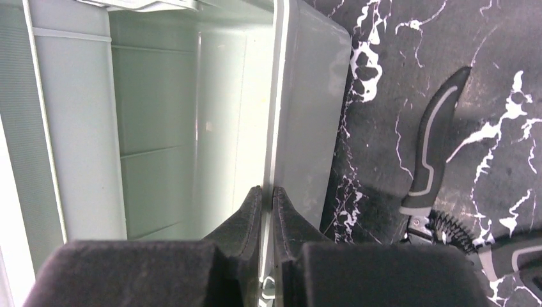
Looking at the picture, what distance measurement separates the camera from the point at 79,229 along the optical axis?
0.209 meters

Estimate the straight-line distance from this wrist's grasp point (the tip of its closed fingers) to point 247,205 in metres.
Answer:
0.038

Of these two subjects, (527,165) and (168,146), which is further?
(168,146)

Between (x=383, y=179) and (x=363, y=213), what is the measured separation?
0.118ft

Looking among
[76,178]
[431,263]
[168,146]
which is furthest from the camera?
[168,146]

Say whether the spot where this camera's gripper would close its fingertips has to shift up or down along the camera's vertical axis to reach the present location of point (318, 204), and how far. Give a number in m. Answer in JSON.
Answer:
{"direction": "down", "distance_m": 0.023}

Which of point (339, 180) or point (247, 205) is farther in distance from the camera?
point (339, 180)

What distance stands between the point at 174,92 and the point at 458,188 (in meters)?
0.263

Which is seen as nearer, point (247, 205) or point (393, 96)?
point (247, 205)

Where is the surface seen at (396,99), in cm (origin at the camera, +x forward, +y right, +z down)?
(19.9, 9.0, -4.1)

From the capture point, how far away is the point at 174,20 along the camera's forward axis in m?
0.256

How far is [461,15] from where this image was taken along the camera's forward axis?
167 millimetres

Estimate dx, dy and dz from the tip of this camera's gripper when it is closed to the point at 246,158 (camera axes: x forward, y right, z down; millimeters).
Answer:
(152, -19, -15)

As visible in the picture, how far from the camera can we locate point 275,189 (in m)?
0.136

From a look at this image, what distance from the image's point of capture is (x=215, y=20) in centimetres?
26.0

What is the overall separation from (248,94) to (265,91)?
0.023 metres

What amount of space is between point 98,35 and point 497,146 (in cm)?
27.4

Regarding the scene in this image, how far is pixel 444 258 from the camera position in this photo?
32mm

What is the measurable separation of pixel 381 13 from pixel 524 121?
112 millimetres

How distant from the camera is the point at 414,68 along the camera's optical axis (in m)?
0.188

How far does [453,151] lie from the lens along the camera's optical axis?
0.184 metres

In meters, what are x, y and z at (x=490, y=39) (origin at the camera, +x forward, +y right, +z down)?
(0.161, 0.128, -0.069)

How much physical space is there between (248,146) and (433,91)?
6.90 inches

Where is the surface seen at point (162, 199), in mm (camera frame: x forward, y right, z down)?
(304, -120, 47)

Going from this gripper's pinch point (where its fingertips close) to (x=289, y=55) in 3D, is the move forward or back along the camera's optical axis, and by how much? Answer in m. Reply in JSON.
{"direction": "back", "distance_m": 0.019}

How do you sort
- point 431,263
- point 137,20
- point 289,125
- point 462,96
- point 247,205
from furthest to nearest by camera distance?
point 137,20 > point 462,96 > point 289,125 > point 247,205 > point 431,263

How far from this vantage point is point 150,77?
0.261 meters
